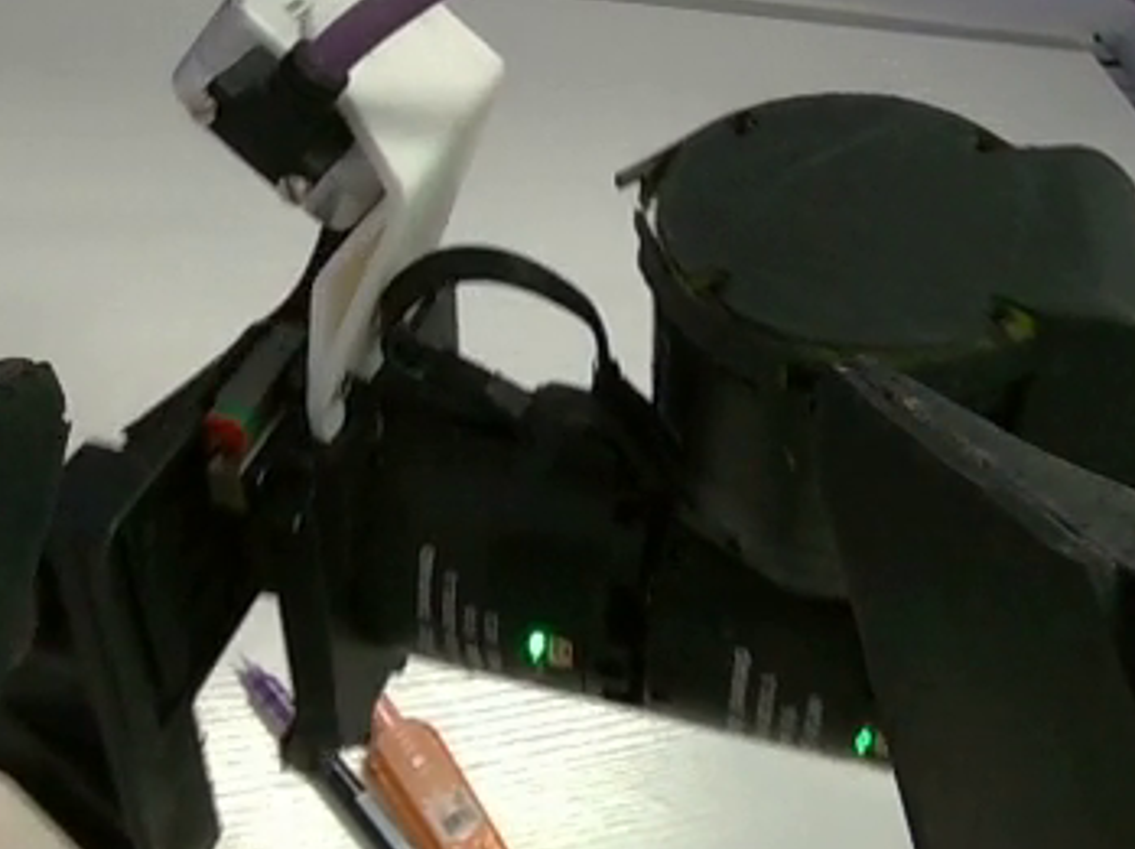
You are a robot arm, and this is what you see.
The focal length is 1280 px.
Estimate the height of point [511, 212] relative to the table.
around 0.0 cm
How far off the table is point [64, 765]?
around 20.7 cm
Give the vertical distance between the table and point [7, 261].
around 0.0 cm
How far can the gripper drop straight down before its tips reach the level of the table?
around 31.8 cm
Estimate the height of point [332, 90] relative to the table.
around 30.9 cm
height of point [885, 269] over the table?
around 33.6 cm
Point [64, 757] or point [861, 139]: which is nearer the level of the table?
point [64, 757]
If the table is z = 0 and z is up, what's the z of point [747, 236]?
around 32.9 cm
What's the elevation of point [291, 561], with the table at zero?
around 24.4 cm
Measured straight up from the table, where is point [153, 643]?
around 24.2 cm
